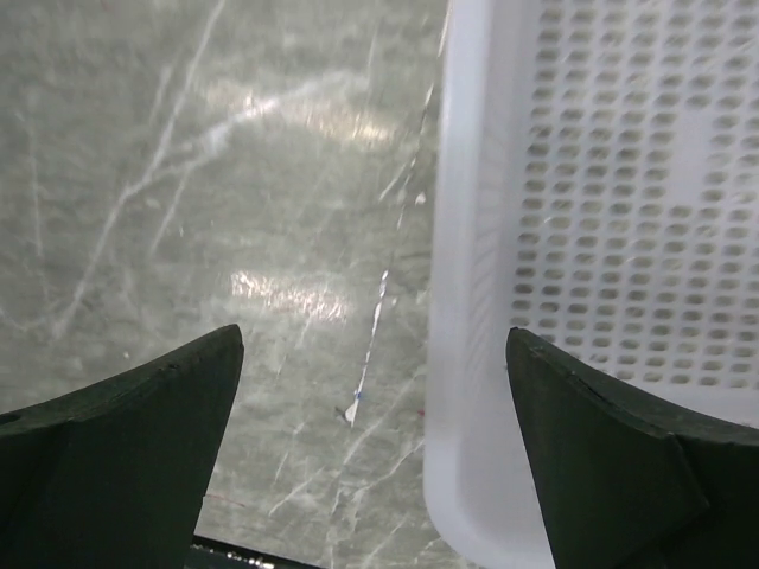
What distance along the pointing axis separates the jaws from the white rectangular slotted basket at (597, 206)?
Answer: approximately 0.12 m
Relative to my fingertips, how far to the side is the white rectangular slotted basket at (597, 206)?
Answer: 0.12 m to the right
